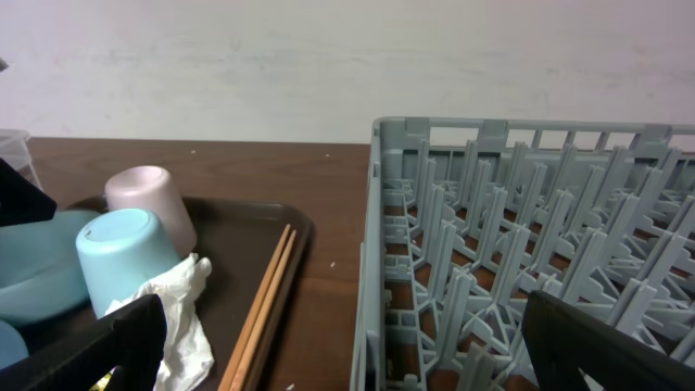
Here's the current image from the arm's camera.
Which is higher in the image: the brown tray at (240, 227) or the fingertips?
the brown tray at (240, 227)
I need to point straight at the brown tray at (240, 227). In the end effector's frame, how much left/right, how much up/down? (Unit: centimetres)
left by 12.0 centimetres; down by 13.0 centimetres
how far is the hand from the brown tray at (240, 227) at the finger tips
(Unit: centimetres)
32.9 centimetres
